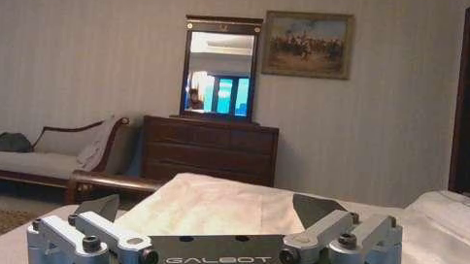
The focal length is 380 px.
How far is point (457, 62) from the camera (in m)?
3.381
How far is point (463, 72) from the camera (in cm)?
326.8
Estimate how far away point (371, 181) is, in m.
3.467
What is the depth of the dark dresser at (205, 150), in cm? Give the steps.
True size ≈ 110.8 cm
Edge pixels: (143, 147), (275, 154)
Size in the image = √((275 − 143)² + (154 − 147)²) = 132 px
Depth = focal length × true size / size in the image = 380 × 110.8 / 132 = 319.0 cm
